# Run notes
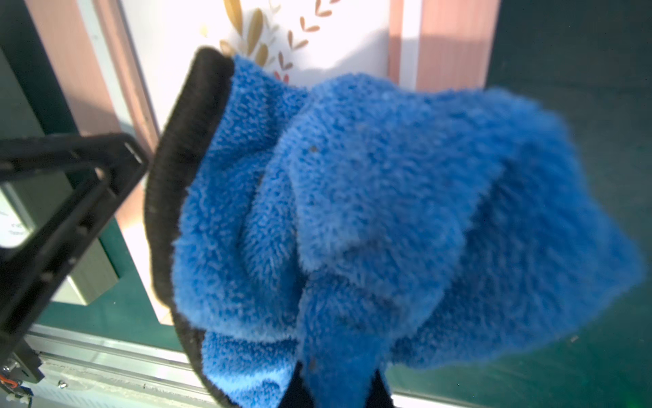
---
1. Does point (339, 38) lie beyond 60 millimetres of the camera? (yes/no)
yes
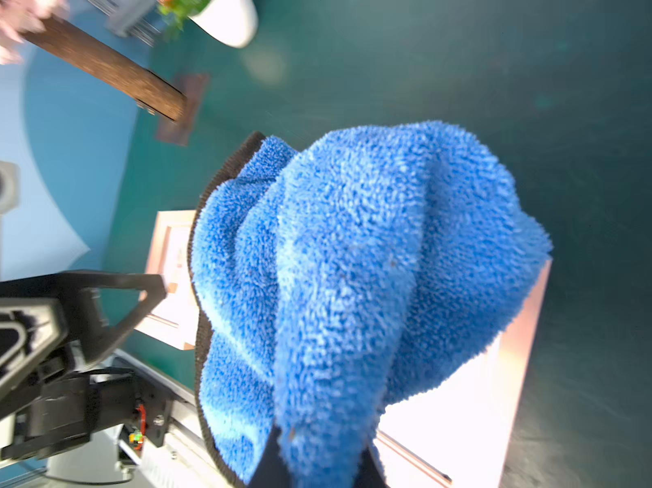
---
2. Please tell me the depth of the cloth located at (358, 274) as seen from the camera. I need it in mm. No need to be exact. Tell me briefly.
That's 68 millimetres.
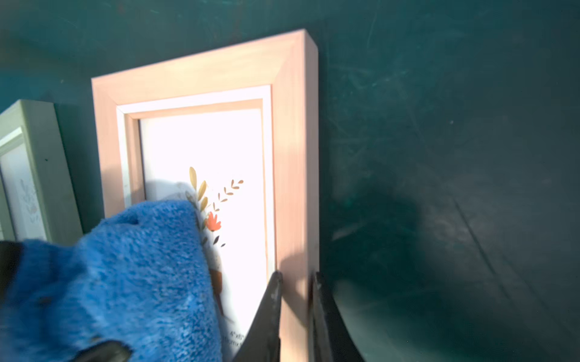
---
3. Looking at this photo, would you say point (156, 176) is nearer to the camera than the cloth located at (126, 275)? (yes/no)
no
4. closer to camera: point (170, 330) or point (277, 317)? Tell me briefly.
Point (277, 317) sits closer.
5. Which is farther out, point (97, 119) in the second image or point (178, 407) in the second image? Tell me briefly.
That's point (97, 119) in the second image.
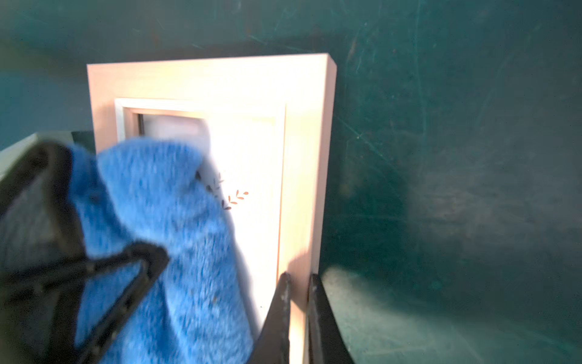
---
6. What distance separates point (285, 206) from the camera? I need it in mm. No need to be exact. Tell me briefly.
Point (285, 206) sits about 92 millimetres away.
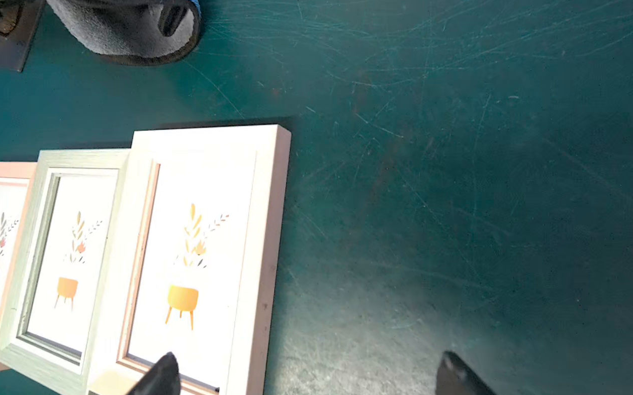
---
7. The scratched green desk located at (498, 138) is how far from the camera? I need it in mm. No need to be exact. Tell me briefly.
195 millimetres, roughly.
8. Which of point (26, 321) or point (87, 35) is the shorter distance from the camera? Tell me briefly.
The closer one is point (87, 35).
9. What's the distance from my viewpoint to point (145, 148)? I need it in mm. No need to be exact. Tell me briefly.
280 millimetres, roughly.
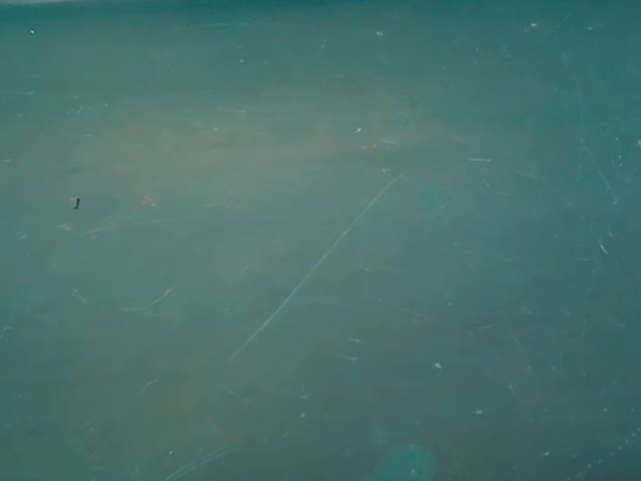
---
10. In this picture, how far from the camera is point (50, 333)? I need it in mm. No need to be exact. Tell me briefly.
Approximately 247 millimetres.
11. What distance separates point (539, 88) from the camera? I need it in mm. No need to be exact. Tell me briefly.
Close to 322 millimetres.
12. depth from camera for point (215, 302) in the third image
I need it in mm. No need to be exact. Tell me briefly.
Point (215, 302) in the third image sits about 132 millimetres away.
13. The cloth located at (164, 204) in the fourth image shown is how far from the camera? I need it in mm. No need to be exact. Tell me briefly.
I'd estimate 100 millimetres.
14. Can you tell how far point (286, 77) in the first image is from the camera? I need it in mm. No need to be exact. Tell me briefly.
Around 86 millimetres.
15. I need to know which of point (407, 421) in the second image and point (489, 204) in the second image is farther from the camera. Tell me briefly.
Point (407, 421) in the second image is more distant.
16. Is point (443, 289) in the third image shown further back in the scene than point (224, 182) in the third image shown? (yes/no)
no
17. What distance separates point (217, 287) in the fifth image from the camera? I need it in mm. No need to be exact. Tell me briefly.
Approximately 239 millimetres.
